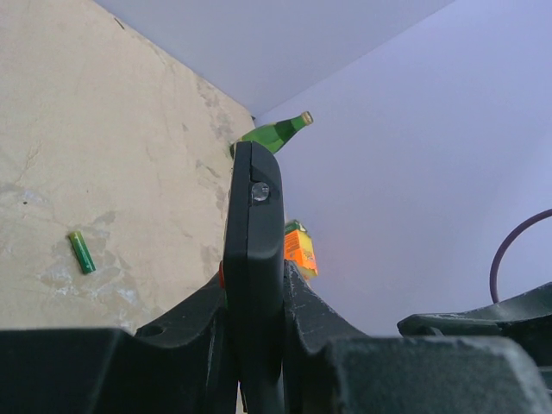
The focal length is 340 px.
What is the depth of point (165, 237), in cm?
44.7
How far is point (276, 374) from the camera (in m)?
0.100
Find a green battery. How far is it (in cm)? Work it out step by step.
Location: (78, 241)
Opposite edges: (73, 231), (90, 272)
Size in the image = sqrt((90 - 73)^2 + (272 - 231)^2) = 44 px
Real size ≈ 4.3 cm
Depth = focal length * real size / size in the image = 340 * 4.3 / 44 = 33.2 cm
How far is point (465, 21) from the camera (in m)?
0.782
